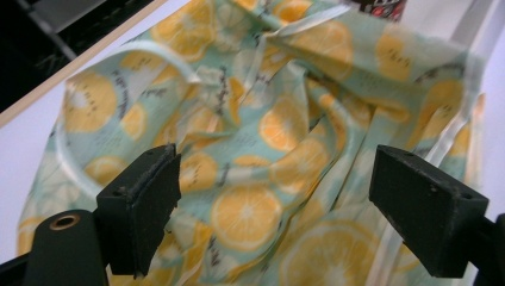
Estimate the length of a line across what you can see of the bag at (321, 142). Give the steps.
Physical size ≈ 21.9 cm
Edge pixels: (48, 142), (469, 142)
Size in the image = 469 − 48 = 421 px
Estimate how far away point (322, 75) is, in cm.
20.1
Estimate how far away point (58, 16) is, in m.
1.429
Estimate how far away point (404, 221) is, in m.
0.078
